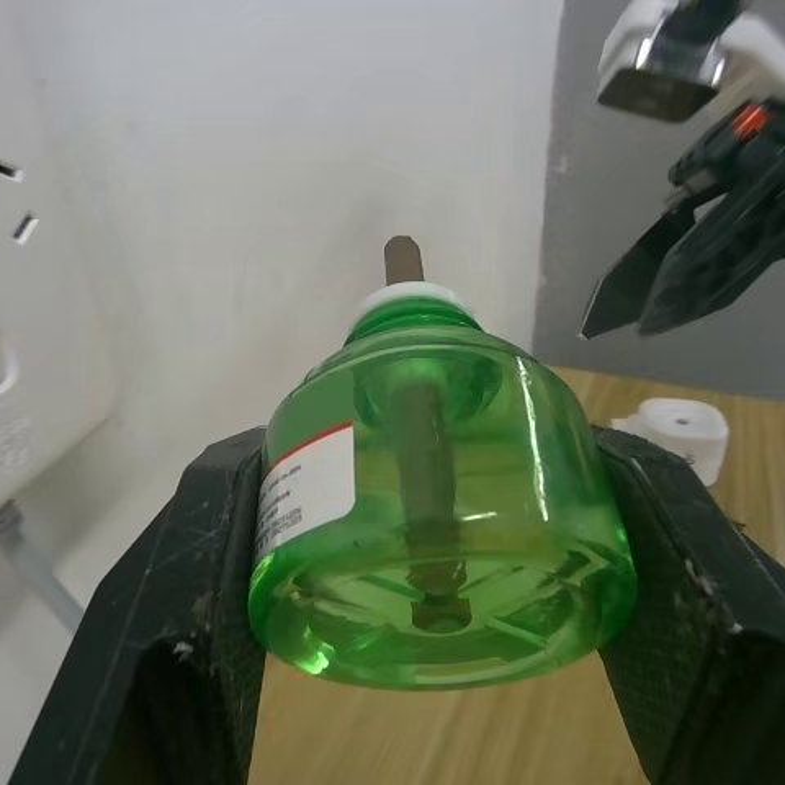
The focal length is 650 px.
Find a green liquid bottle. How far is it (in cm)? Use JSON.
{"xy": [444, 547], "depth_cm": 6.2}
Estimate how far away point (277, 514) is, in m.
0.069
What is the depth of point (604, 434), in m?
0.081
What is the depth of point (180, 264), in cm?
24.7
